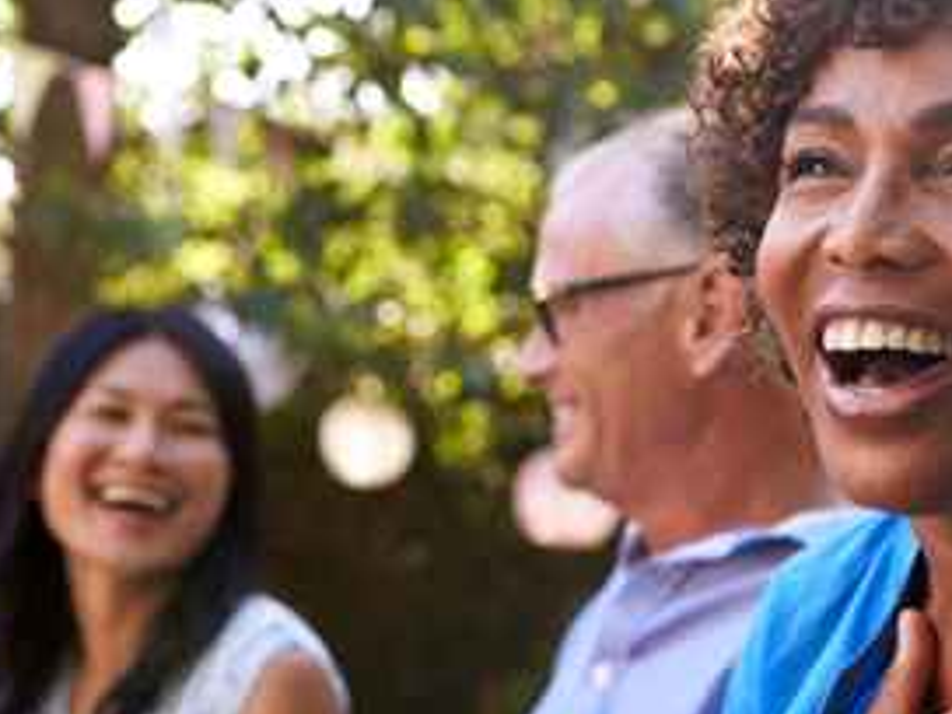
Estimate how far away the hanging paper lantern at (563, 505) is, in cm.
698.0
